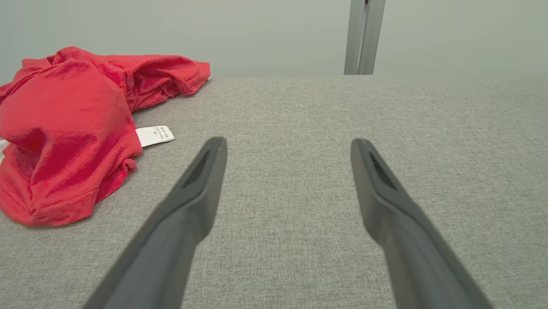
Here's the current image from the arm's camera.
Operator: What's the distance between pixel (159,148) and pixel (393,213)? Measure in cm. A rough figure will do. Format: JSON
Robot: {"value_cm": 27}
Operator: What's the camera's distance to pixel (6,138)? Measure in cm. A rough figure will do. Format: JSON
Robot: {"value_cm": 24}
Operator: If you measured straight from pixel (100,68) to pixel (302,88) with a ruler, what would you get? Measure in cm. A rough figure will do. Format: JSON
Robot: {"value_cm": 24}
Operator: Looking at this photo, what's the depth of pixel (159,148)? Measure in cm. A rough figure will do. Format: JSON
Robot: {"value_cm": 30}
